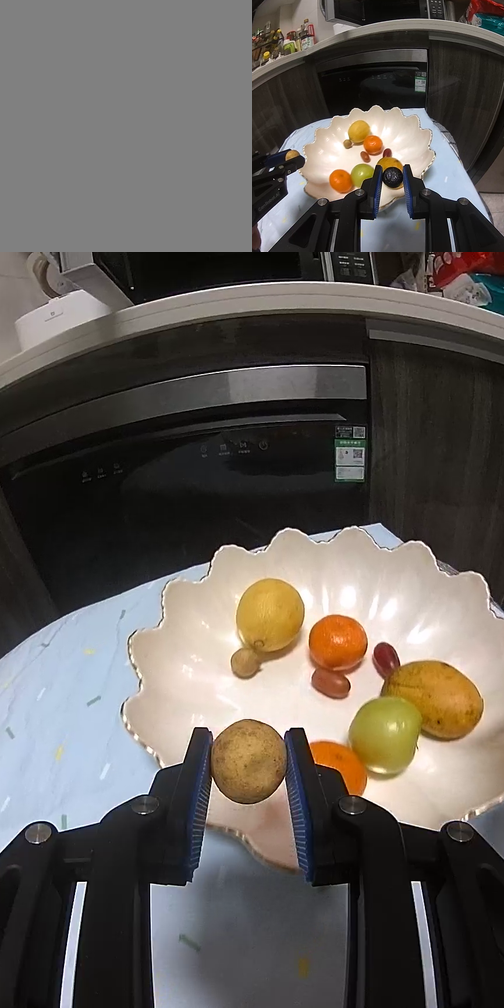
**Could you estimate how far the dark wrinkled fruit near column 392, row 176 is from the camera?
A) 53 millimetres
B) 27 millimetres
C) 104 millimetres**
C

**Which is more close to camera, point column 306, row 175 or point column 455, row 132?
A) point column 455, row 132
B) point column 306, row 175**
B

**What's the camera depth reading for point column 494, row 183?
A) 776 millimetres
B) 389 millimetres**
B

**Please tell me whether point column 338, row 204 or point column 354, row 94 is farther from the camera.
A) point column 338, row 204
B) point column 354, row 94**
B

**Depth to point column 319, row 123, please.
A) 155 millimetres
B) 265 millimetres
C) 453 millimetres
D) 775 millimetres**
C

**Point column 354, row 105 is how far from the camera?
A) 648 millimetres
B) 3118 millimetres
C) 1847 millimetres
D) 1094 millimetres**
A

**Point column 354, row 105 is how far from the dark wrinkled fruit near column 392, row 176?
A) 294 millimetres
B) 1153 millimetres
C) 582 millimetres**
C

